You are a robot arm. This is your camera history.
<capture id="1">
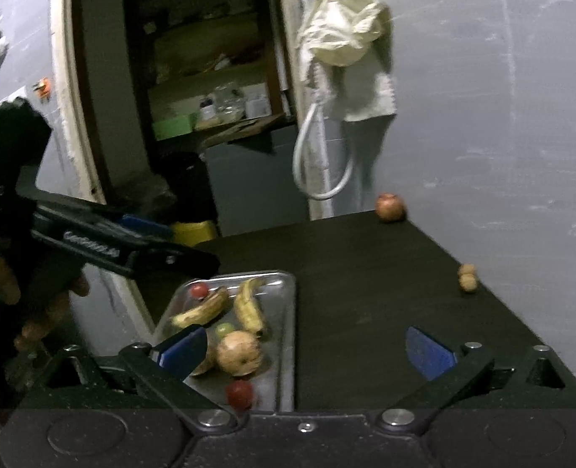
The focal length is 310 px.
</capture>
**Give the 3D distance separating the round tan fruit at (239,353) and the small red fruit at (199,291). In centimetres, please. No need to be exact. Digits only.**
19

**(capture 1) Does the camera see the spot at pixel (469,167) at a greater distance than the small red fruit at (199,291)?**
Nope

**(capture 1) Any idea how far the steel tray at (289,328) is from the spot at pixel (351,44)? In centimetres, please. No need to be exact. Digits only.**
53

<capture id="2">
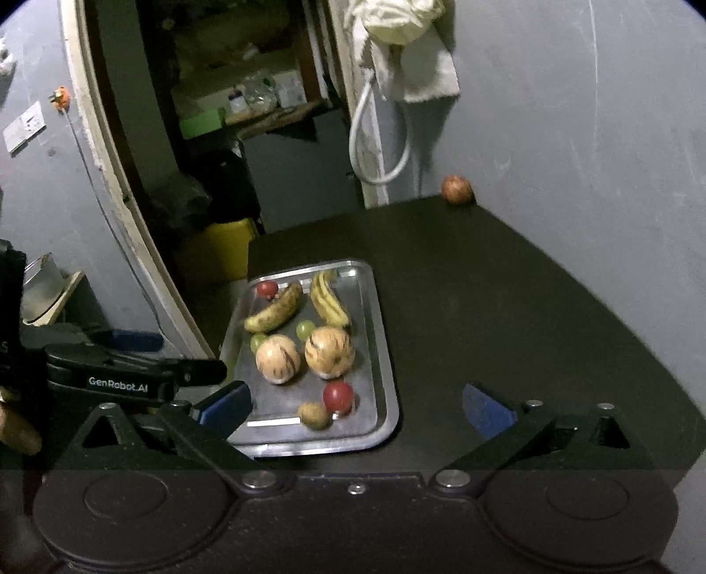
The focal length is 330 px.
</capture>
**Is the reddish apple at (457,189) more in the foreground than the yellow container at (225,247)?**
Yep

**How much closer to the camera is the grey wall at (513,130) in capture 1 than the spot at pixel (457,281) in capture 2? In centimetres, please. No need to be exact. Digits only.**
15

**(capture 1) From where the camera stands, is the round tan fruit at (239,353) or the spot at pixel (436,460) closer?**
spot at pixel (436,460)

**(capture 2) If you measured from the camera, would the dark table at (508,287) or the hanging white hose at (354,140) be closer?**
dark table

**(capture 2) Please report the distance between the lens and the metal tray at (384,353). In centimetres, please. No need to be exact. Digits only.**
36

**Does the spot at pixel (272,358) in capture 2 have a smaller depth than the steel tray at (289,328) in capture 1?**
Yep

